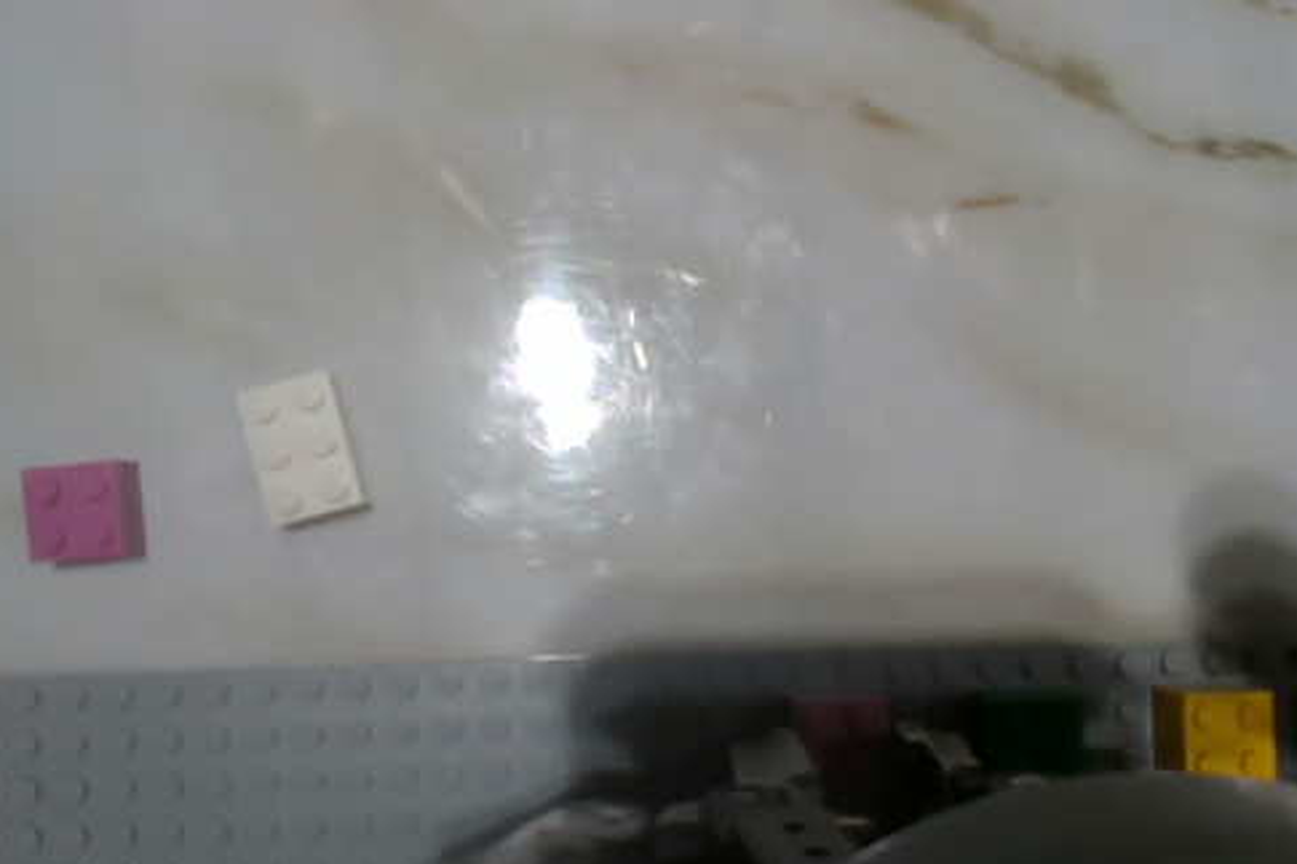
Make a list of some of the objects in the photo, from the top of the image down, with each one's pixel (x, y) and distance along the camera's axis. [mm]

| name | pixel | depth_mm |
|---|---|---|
| white lego brick | [306, 466] | 206 |
| pink lego brick | [89, 512] | 204 |
| pink lego brick | [816, 720] | 212 |
| yellow lego brick | [1196, 731] | 205 |
| dark green lego brick | [1038, 734] | 210 |
| red lego brick | [846, 739] | 213 |

